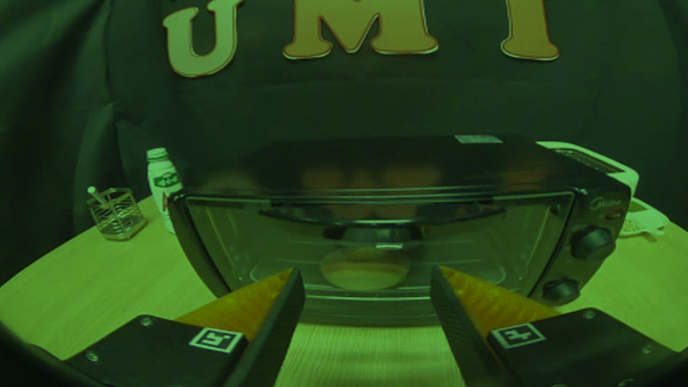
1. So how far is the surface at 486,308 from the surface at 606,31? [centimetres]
91.2cm
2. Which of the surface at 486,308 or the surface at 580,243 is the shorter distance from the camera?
The surface at 486,308
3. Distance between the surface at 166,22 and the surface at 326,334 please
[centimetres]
99.5cm
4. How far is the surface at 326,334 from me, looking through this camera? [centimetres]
27.8cm
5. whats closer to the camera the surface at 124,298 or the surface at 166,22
The surface at 124,298
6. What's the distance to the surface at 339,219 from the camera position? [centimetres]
19.3cm
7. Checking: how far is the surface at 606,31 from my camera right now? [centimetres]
46.7cm
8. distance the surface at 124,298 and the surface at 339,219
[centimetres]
37.1cm
